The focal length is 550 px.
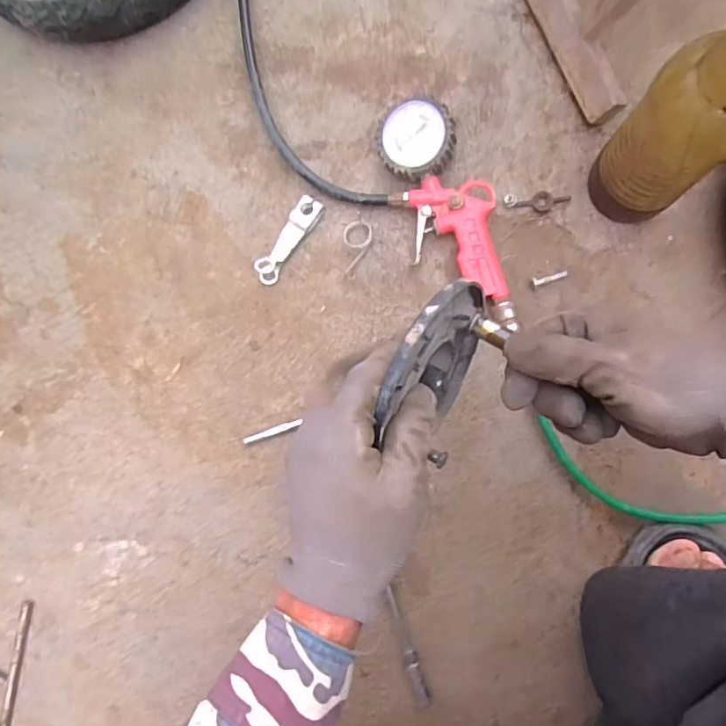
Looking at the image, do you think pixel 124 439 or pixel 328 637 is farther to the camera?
pixel 124 439

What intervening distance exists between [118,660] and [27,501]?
0.20 meters

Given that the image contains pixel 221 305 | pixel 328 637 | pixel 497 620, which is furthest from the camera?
pixel 221 305

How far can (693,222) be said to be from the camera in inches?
20.23

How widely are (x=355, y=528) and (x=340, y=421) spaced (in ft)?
0.18

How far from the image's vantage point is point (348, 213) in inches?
21.31

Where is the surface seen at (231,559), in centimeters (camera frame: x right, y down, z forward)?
(-13.5, 20.3, 55.5)

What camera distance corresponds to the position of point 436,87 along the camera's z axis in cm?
53.8

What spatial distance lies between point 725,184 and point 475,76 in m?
0.25

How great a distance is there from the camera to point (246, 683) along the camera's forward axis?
0.916 ft

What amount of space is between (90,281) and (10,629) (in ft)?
1.29

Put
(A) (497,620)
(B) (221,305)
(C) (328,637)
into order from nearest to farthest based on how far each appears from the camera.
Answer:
(C) (328,637) → (A) (497,620) → (B) (221,305)

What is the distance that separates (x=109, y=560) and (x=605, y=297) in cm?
56.8

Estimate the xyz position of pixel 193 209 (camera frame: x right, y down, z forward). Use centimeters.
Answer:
(-17.7, -16.0, 57.7)

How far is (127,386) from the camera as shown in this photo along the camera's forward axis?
0.58m

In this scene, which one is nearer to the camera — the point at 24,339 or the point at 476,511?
the point at 476,511

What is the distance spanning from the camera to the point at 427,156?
0.50 metres

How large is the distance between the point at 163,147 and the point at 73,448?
1.105 feet

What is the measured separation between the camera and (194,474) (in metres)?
0.56

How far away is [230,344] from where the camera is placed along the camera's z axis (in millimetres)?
562

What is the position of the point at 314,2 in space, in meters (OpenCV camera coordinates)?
(-0.049, -0.363, 0.566)

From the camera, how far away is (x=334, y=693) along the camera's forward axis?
0.918 feet

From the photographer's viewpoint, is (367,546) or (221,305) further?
(221,305)
